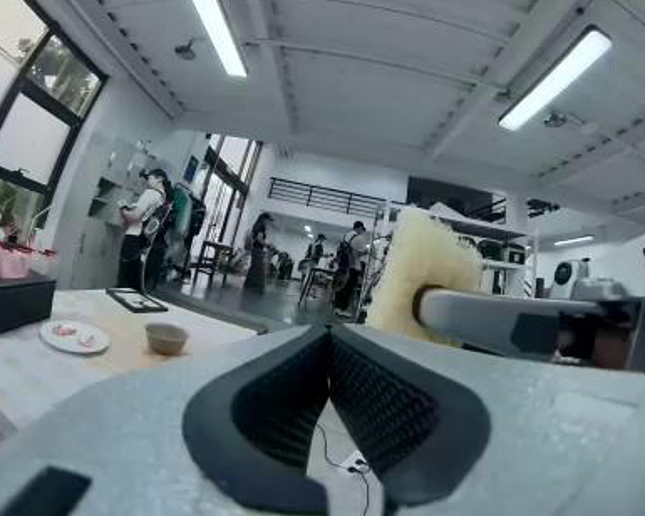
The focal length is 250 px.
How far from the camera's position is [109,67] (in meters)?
1.848

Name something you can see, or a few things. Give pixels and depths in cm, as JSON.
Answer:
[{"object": "scrubber", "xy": [419, 267], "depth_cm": 14.6}]

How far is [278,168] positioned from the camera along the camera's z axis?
425.5 centimetres

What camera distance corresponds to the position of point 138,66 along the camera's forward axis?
2.065m

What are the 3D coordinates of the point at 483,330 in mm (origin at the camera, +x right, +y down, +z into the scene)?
(75, 38, 111)

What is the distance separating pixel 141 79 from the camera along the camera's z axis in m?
2.210

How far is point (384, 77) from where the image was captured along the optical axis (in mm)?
1978

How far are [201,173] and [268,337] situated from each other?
485.9cm

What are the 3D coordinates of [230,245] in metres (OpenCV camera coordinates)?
(-1.647, -0.189, 4.432)

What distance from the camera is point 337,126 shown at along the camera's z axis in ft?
9.992

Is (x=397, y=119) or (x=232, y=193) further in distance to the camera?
(x=232, y=193)

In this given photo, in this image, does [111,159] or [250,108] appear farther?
[250,108]

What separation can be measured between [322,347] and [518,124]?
2621mm

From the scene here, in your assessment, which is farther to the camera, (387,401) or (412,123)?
(412,123)

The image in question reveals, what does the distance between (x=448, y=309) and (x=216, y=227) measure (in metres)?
4.696

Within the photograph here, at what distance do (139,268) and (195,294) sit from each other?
1854mm

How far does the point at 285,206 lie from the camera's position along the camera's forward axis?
4282 millimetres

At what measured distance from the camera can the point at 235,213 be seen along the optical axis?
437.5cm
